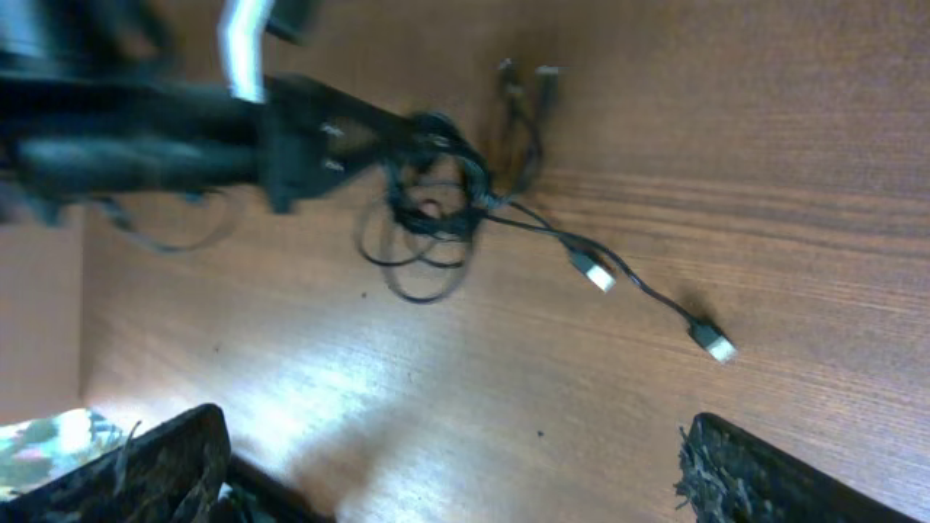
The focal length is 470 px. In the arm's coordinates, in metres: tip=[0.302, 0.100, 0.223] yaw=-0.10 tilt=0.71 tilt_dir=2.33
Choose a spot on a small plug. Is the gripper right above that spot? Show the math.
Small plug: at (705, 333)
Spot straight below the gripper: (670, 322)
Gap right in the picture: about 0.020 m
Gap up in the picture: about -0.005 m
Picture right, in the arm's axes = (cos(yaw), sin(yaw)) = (cos(-0.10), sin(-0.10)) = (0.995, -0.100)
Picture up, in the arm's axes = (-sin(yaw), cos(yaw)) = (0.100, 0.995)
Move = gap right * picture right + gap up * picture up = 0.020 * (0.995, -0.100) + (-0.005) * (0.100, 0.995) = (0.019, -0.007) m
New position = tip + move = (0.302, 0.100) + (0.019, -0.007) = (0.321, 0.093) m
Length of the move = sqrt(0.019^2 + (-0.007)^2) = 0.02025 m
Lined up (within 0.02 m)? 0.02025 >= 0.02, so no
